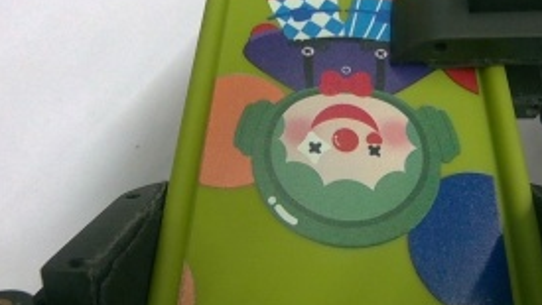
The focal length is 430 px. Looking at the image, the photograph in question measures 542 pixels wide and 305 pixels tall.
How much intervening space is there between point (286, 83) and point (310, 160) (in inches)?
0.76

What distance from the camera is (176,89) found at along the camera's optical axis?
194mm

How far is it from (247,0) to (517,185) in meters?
0.072

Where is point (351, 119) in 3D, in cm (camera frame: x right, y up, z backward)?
(1.6, 0.7, -8.6)

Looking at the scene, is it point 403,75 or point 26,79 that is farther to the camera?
point 26,79

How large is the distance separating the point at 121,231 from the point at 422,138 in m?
0.057

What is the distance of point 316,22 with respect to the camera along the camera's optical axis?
0.327ft

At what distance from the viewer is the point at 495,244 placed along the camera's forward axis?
0.072 m

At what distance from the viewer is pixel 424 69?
3.60 inches

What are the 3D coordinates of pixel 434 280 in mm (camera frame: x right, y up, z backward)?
(28, -22, -69)

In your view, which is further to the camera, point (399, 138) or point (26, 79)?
point (26, 79)

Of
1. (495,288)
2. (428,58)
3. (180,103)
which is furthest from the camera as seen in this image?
(180,103)

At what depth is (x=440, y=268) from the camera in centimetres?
7.0

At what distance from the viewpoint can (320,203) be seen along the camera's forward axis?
0.077 metres

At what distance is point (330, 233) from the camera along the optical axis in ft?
0.244

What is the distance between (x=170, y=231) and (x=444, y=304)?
0.048 m

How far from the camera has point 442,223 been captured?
0.243ft
